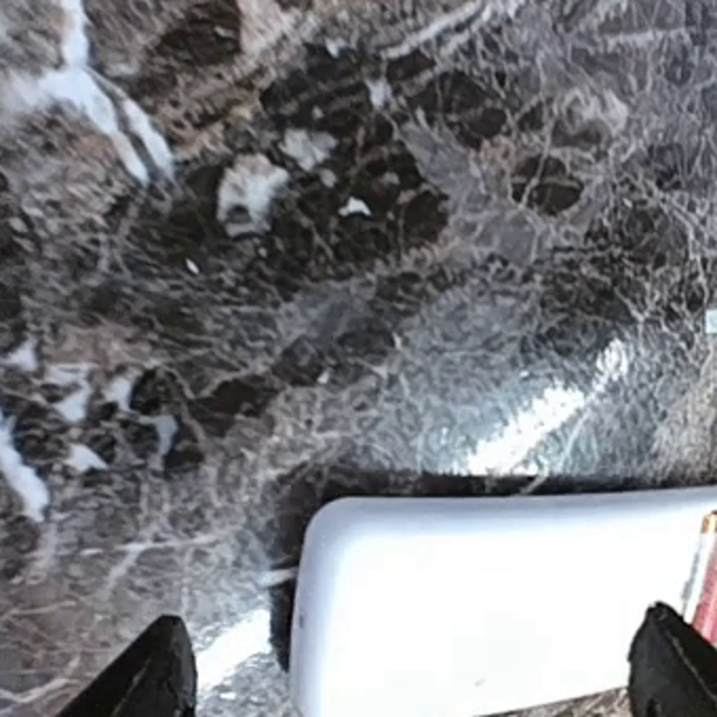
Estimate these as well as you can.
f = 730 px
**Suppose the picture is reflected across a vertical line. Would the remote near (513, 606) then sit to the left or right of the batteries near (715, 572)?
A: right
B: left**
A

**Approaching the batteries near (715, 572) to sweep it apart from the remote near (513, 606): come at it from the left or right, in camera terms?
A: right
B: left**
B

